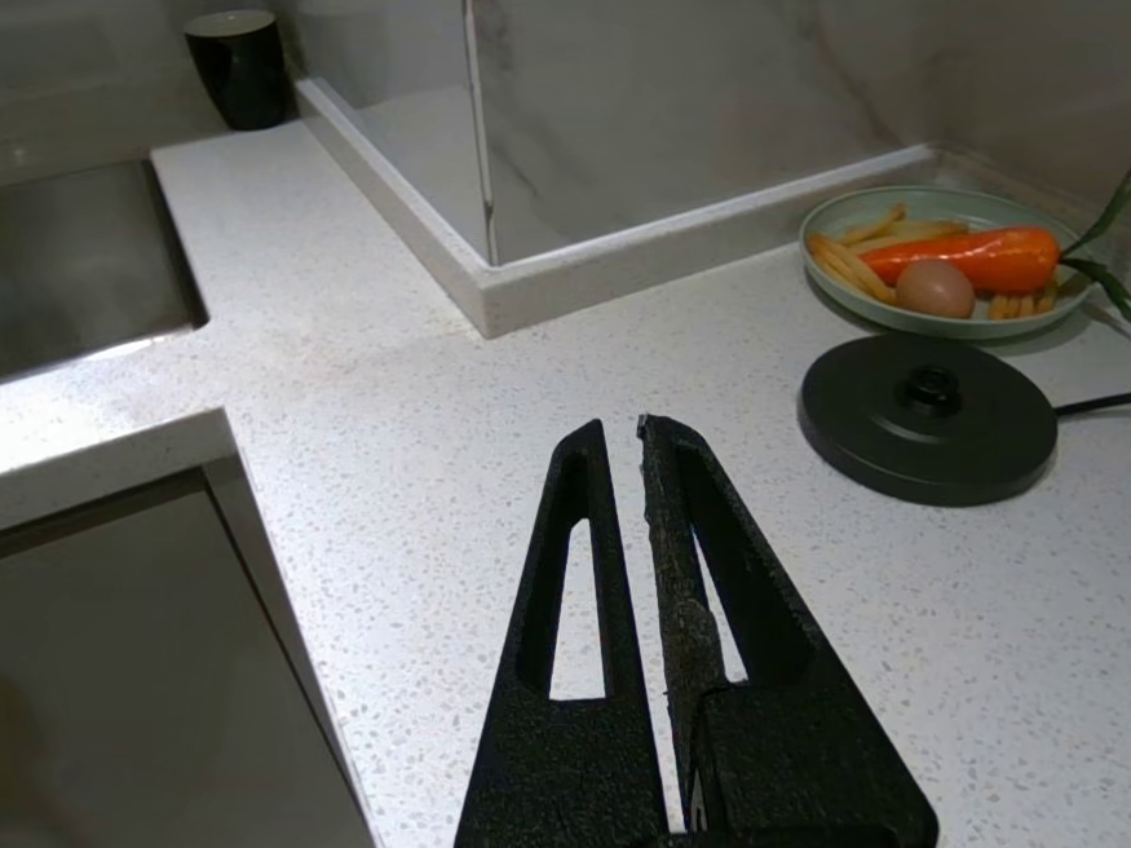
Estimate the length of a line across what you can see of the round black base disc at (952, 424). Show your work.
Actual size ≈ 13.4 cm
Edges: (800, 401), (1054, 440)
Size in the image = √((1054 − 800)² + (440 − 401)²) = 257 px
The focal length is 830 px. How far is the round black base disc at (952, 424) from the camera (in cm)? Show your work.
Depth = focal length × actual size / size in the image = 830 × 13.4 / 257 = 43.3 cm
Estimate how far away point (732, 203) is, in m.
0.605
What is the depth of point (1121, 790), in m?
0.314
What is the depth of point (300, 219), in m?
0.697
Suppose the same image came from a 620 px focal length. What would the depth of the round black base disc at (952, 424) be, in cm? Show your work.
Depth = focal length × actual size / size in the image = 620 × 13.4 / 257 = 32.3 cm
